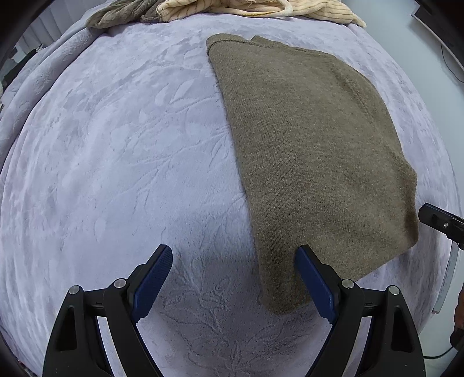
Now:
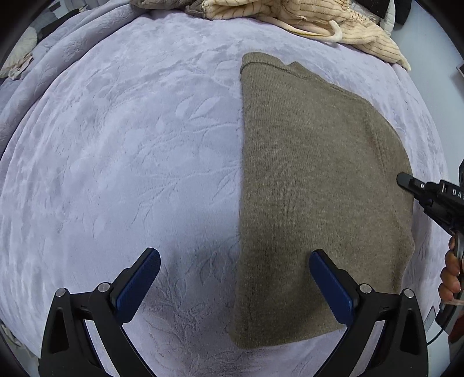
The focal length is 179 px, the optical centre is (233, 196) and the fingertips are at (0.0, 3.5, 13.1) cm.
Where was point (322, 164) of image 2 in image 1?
[304, 105]
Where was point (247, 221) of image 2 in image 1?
[248, 172]
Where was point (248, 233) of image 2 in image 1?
[252, 182]
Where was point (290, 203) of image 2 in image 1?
[284, 140]
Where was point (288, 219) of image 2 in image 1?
[287, 155]
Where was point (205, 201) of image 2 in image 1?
[203, 170]
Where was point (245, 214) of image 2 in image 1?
[244, 167]
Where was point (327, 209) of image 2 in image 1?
[322, 142]
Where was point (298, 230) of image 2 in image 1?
[299, 163]
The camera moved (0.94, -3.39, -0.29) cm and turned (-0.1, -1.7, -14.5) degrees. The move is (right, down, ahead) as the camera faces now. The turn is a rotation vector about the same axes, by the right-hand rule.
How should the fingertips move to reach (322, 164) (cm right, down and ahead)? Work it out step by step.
Same point in image 1: (304, 105)
Lens distortion: too large to triangulate
Depth ≈ 15.2 cm
Right of the camera ≈ 8.4 cm
Down from the camera ≈ -3.1 cm
From the fingertips = (right, down, depth) - fingertips = (8.4, -3.1, 15.2) - (0.0, 3.5, 13.1) = (8.4, -6.6, 2.1) cm
Between the fingers? no
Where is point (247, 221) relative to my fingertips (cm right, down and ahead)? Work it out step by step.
Same point in image 1: (248, 172)
Lens distortion: small
Without the rotation = (248, 172) rotated by (0.1, 1.7, 14.5) degrees = (259, 177)
Disparity in y = 177 - 221 = -44 px
Pixels from centre = 177 - 196 = -19 px
Depth = (focal length · move down - pixels from centre · move ahead) / disparity = (179 · (-3.39) - (-19) · (-0.29)) / (-44) = (-606.81 - 5.51) / (-44) = -612.32 / (-44) = 13.9 cm
Right of the camera = (x - centre x) · depth / focal length = (247 - 233) · 13.9 / 179 = 1.1 cm
Down from the camera = (y - centre y) · depth / focal length = (221 - 196) · 13.9 / 179 = 1.9 cm
From the fingertips = (right, down, depth) - fingertips = (1.1, 1.9, 13.9) - (0.0, 3.5, 13.1) = (1.1, -1.6, 0.8) cm
Between the fingers? maybe
